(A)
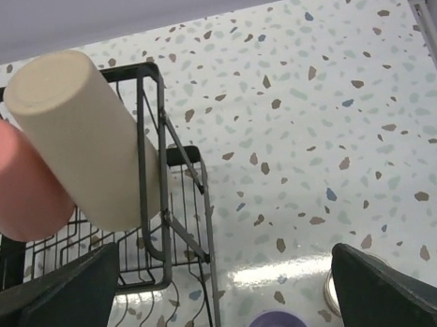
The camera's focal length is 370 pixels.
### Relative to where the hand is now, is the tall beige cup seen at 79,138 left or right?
left

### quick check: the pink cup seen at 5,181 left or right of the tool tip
left

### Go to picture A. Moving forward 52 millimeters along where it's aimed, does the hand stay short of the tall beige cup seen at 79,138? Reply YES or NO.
YES

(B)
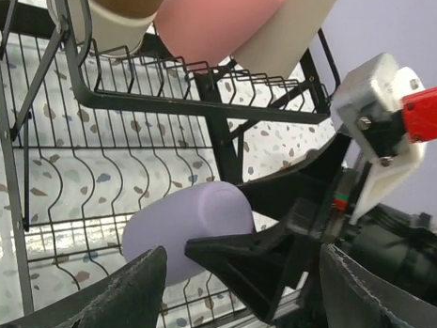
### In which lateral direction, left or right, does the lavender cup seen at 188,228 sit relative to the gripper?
left

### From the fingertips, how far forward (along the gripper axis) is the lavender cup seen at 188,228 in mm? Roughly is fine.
78 millimeters

